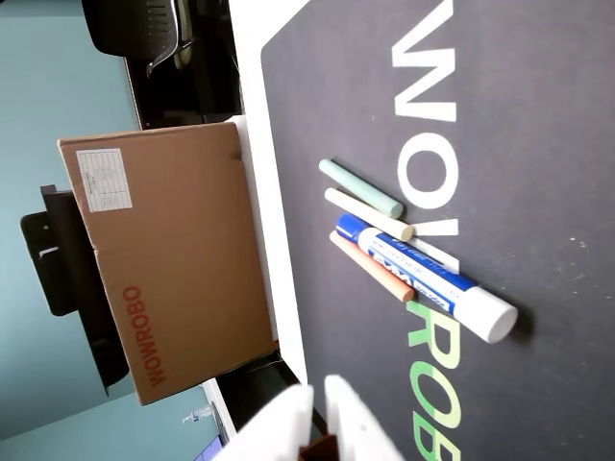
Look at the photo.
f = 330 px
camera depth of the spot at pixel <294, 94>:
0.277 metres
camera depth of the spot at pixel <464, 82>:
0.142 metres
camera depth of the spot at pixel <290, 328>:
0.422 metres
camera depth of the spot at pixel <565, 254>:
0.122 metres
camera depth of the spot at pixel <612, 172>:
0.104 metres
